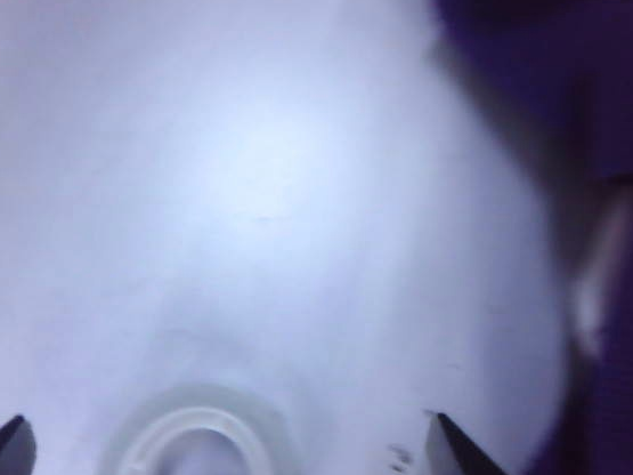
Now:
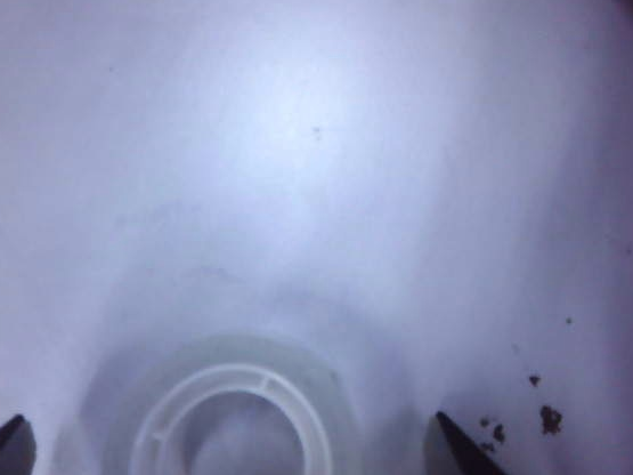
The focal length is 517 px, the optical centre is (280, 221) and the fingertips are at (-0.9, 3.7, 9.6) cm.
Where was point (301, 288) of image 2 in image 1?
[252, 348]
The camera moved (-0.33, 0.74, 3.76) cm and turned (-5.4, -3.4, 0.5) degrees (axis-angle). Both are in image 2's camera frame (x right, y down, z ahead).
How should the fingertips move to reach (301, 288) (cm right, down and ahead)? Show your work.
In image 1: (252, 348)
Lens distortion: small
Corrected for the turn = (252, 348) rotated by (5.4, 3.4, -0.5) degrees = (284, 297)
Shift in x = 284 - 301 = -17 px
Pixels from centre = 284 - 280 = 4 px
Depth = (focal length * move right - pixels from centre * move ahead) / shift = (517 * (-0.33) - 4 * 3.76) / (-17) = (-170.61 - 15.04) / (-17) = -185.65 / (-17) = 10.9 cm
Right of the camera = (x - centre x) * depth / focal length = (301 - 280) * 10.9 / 517 = 0.4 cm
Down from the camera = (y - centre y) * depth / focal length = (288 - 221) * 10.9 / 517 = 1.4 cm
Offset = (right, down, depth) - fingertips = (0.4, 1.4, 10.9) - (-0.9, 3.7, 9.6) = (1.3, -2.3, 1.3) cm
Between the fingers? no
